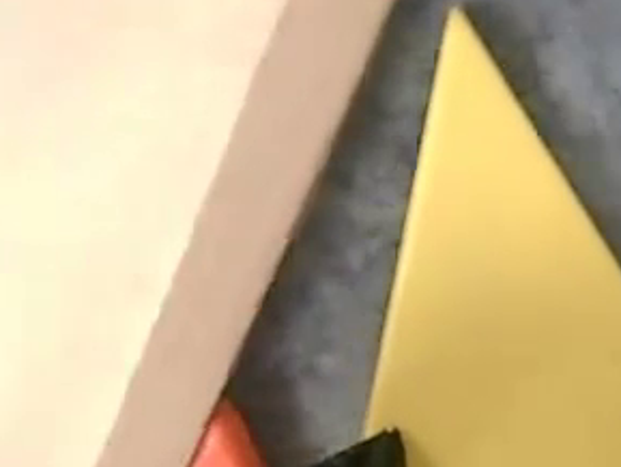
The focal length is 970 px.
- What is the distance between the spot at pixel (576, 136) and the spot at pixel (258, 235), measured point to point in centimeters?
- About 3.8cm.
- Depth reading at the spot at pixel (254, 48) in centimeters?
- About 11.0cm.
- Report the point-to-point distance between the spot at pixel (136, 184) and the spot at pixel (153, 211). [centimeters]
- About 0.4cm.
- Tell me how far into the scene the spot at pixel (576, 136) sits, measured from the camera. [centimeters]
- About 11.0cm.
